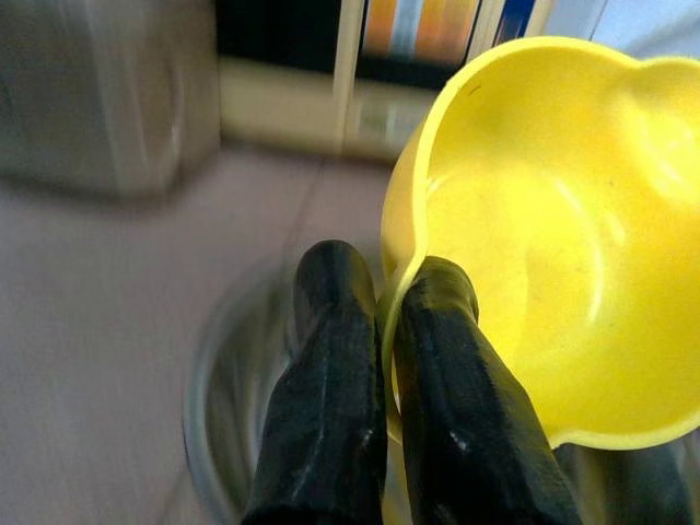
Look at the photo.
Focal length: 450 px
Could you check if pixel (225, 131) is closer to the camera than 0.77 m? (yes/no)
Yes
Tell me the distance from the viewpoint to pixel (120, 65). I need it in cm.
20.6 cm
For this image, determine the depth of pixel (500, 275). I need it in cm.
14.8 cm
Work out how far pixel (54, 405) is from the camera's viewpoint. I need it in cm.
17.1 cm
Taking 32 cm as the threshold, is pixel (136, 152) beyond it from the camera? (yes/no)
No
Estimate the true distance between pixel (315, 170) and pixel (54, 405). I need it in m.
0.226 m
